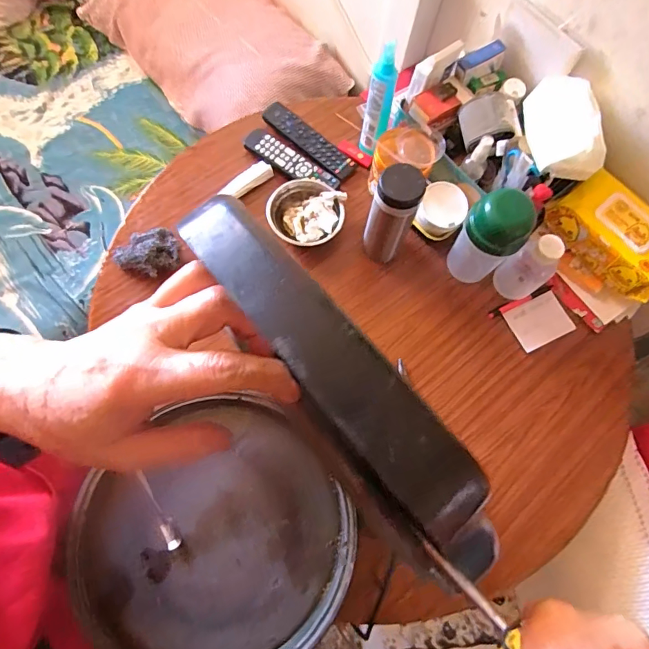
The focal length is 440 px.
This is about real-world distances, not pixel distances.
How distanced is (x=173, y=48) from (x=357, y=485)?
1.171 meters

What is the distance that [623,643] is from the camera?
0.172 metres

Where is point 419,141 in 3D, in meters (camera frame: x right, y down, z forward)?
(0.149, -0.287, 0.695)

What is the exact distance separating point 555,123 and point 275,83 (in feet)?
1.960

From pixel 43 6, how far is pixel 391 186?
3.591 feet

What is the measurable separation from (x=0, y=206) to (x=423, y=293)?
975 mm

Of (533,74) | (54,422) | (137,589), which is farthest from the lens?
(533,74)

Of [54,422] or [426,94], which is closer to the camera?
[54,422]

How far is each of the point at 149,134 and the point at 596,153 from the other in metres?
0.989

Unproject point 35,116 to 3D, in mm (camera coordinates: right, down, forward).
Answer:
(-697, -502, 1065)

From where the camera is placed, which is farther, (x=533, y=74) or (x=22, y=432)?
(x=533, y=74)

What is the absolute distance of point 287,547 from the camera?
55.4 cm

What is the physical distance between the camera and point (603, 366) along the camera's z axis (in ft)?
2.313

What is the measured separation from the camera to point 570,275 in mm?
745

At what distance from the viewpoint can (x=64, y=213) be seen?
1020 millimetres

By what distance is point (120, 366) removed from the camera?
0.215 meters

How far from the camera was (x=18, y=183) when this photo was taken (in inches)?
39.78

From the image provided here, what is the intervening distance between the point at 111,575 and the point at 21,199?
0.872 metres

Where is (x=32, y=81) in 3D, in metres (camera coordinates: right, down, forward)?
(-0.706, -0.589, 1.069)

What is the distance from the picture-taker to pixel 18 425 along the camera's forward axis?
0.234 meters

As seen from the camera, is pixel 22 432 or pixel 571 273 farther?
pixel 571 273

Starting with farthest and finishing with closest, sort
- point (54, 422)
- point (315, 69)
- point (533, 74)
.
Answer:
point (315, 69)
point (533, 74)
point (54, 422)

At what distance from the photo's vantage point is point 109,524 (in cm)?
54.6
